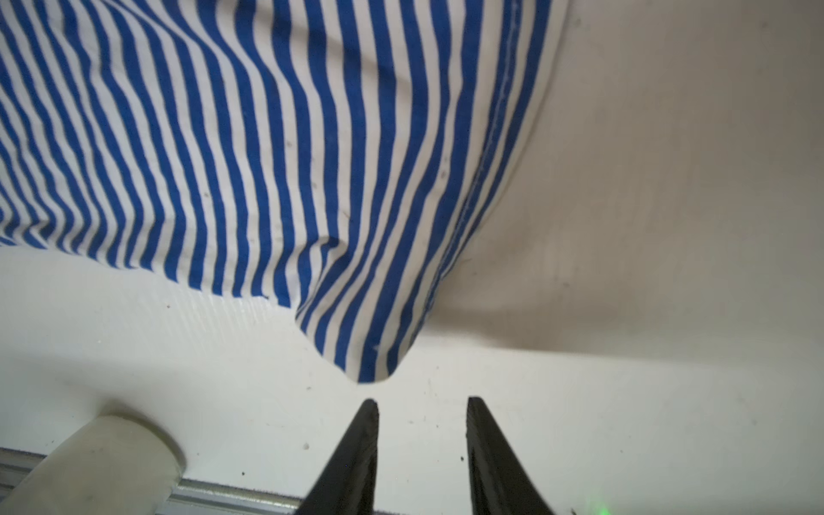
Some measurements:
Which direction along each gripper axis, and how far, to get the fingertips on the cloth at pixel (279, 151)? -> Left: 4.6 cm, up: 7.4 cm, forward: 3.6 cm.
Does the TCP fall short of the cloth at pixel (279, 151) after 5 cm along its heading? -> Nope.
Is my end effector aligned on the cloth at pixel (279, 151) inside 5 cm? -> Nope.
